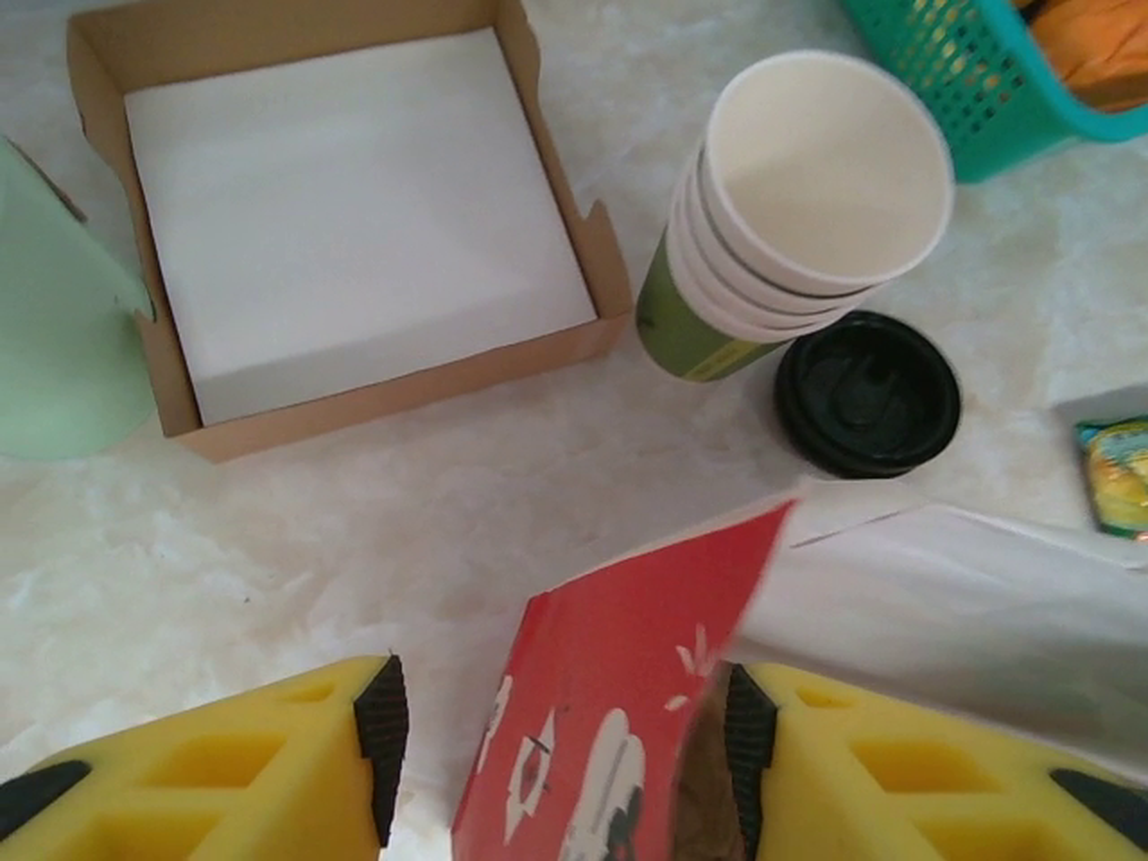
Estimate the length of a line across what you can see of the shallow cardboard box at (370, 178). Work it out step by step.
Physical size: about 21.4 cm
Opposite edges: (137, 241), (547, 131)
Size in the image = sqrt((547 - 137)^2 + (241 - 131)^2) = 424 px
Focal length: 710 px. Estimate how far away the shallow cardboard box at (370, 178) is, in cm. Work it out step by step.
Distance from the camera = focal length * physical size / size in the image = 710 * 21.4 / 424 = 35.8 cm
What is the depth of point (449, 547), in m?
0.342
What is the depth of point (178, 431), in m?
0.296
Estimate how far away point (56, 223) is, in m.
0.243
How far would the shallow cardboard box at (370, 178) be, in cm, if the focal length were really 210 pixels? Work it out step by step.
Distance from the camera = focal length * physical size / size in the image = 210 * 21.4 / 424 = 10.6 cm
